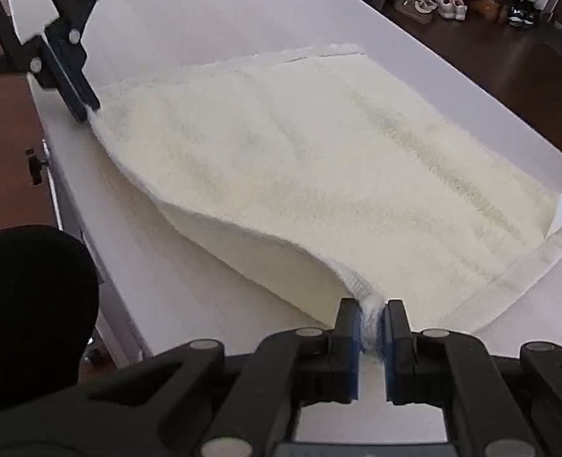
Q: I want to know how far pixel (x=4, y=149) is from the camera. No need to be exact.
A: 1160 mm
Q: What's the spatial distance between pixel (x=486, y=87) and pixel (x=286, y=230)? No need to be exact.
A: 1977 mm
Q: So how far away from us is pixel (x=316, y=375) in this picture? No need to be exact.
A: 93 mm
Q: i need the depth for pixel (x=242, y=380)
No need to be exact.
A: 78 mm
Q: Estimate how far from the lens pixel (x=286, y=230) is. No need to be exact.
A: 266 mm
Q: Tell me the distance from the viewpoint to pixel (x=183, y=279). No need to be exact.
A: 235 mm
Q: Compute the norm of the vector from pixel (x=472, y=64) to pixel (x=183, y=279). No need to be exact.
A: 2176 mm
